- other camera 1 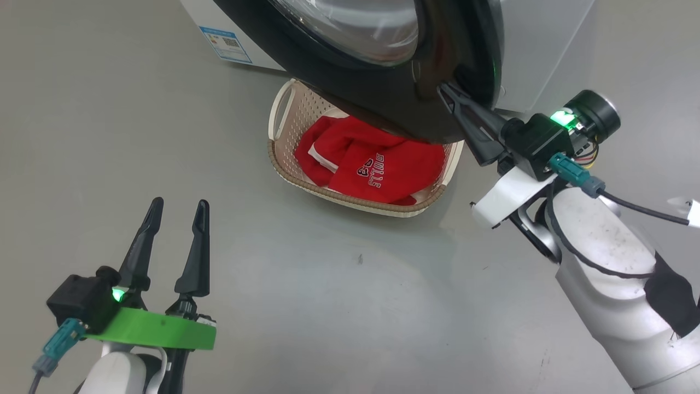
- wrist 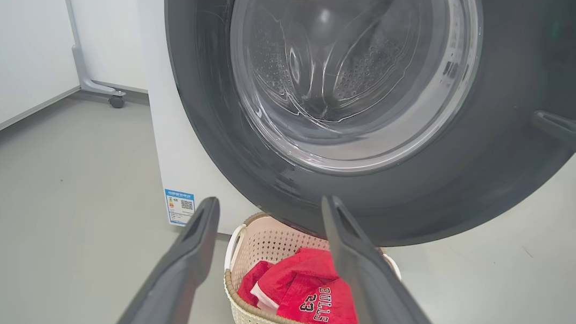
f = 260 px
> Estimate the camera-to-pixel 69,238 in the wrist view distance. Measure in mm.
470 mm.
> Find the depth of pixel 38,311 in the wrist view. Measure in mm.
About 359 mm.
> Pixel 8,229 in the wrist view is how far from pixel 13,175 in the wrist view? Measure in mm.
My estimate is 160 mm.
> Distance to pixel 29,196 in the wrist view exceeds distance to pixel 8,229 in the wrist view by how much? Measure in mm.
68 mm more distance.
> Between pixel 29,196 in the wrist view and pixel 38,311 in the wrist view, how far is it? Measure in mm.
They're about 274 mm apart.
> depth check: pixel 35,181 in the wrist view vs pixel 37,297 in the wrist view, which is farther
The farther one is pixel 35,181 in the wrist view.
